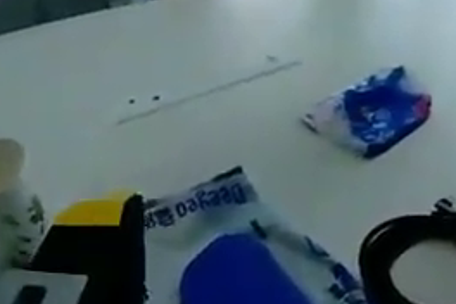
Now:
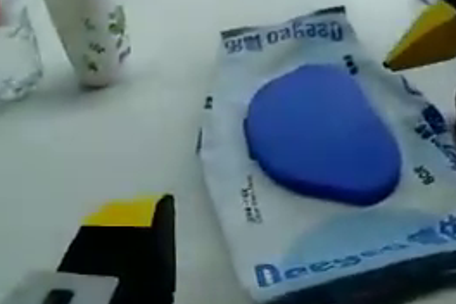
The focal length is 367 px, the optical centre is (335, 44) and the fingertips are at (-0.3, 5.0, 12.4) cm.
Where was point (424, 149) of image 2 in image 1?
out of view
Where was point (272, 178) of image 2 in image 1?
out of view
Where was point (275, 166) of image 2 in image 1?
out of view
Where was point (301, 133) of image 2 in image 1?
out of view
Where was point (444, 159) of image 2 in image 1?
out of view
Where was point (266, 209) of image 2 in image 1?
out of view
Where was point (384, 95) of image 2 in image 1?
[294, 260]
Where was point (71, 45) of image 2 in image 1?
out of view
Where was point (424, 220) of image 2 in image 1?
out of view
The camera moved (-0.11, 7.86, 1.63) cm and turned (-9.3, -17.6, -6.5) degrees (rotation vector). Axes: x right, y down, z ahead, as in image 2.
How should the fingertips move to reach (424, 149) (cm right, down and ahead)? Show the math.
In image 1: out of view, so can't triangulate
Estimated depth ≈ 18.3 cm
Right of the camera ≈ 4.7 cm
Down from the camera ≈ 5.5 cm
Offset = (right, down, depth) − fingertips = (4.7, 5.5, 18.3) − (-0.3, 5.0, 12.4) = (5.0, 0.5, 5.9) cm
Between the fingers? no
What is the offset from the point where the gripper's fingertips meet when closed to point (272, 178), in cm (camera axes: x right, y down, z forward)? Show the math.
In image 1: out of view, so can't triangulate
Estimated depth ≈ 16.2 cm
Right of the camera ≈ -3.0 cm
Down from the camera ≈ 6.3 cm
Offset = (right, down, depth) − fingertips = (-3.0, 6.3, 16.2) − (-0.3, 5.0, 12.4) = (-2.7, 1.3, 3.8) cm
Between the fingers? no
